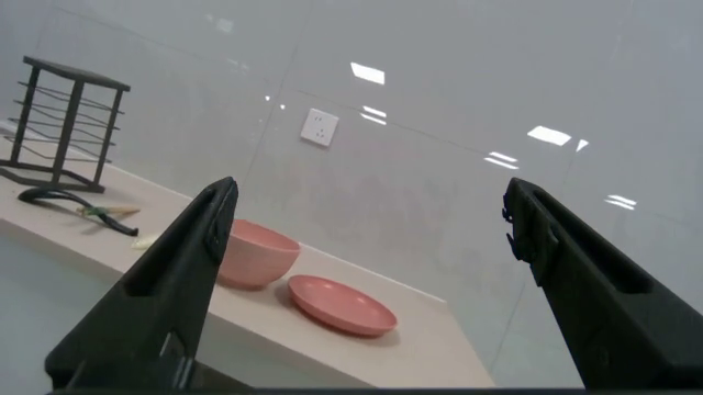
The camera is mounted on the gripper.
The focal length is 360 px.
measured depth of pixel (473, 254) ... 35 inches
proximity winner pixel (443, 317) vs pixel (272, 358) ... pixel (272, 358)
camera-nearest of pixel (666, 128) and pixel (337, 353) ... pixel (337, 353)
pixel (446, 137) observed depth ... 35 inches
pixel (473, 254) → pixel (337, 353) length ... 24 inches
